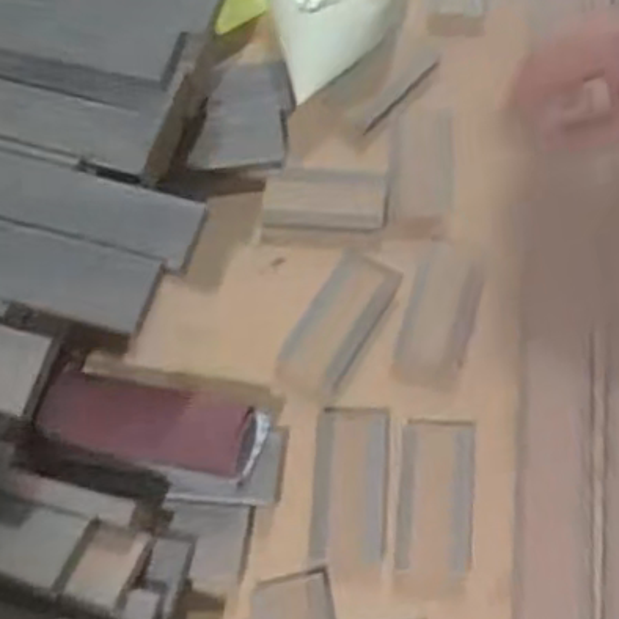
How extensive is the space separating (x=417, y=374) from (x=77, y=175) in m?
0.224

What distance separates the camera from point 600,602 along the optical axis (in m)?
0.482

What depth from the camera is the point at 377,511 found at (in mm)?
508

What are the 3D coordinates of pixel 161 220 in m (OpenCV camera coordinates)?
(-0.078, -0.049, 0.490)

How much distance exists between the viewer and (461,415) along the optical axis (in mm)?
518

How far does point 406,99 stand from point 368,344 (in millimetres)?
176

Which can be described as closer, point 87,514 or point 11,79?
point 87,514

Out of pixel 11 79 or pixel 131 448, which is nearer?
pixel 131 448

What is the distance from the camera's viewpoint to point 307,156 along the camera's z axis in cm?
59.3

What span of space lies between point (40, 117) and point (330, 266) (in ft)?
0.639

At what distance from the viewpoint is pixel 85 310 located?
48.1 cm

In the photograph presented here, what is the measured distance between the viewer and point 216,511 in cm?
51.3

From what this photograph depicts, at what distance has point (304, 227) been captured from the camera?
0.576m

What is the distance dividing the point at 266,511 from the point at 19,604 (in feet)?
0.422

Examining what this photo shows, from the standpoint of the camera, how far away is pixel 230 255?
1.886ft

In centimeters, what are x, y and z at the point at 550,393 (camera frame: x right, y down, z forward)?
(14.4, 4.9, 51.9)

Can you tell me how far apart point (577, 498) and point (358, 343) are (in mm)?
156

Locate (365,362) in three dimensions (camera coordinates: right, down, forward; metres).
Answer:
(0.035, 0.031, 0.536)

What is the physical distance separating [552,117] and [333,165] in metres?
0.161

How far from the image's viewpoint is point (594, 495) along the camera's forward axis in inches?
19.74
